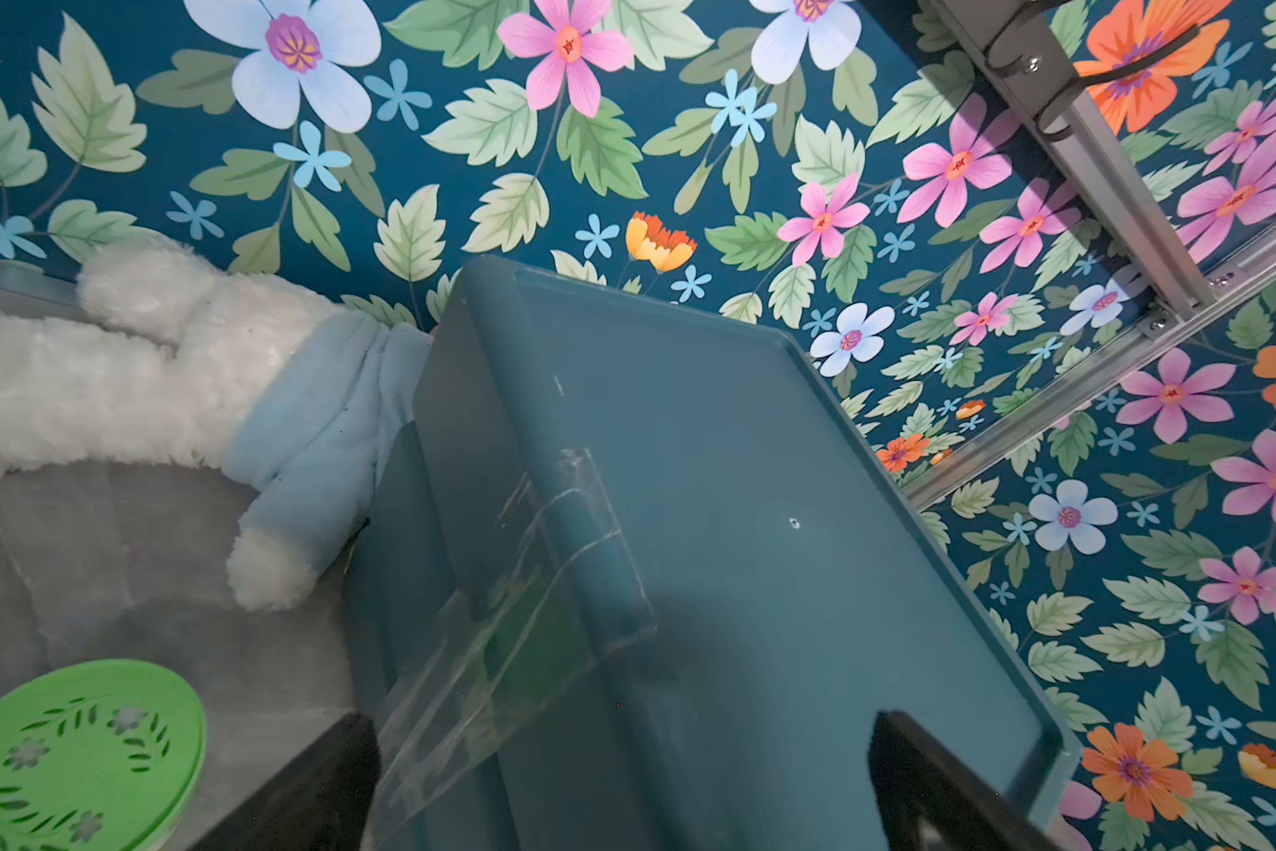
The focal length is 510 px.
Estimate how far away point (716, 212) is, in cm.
40.2
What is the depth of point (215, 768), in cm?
22.6
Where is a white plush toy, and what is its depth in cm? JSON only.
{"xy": [255, 380], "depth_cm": 25.5}
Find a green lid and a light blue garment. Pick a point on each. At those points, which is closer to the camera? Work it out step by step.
Green lid: at (62, 783), depth ~ 16.9 cm
Light blue garment: at (311, 447), depth ~ 25.5 cm
Comparison: 16.9 < 25.5
Answer: green lid
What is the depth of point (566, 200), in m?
0.371
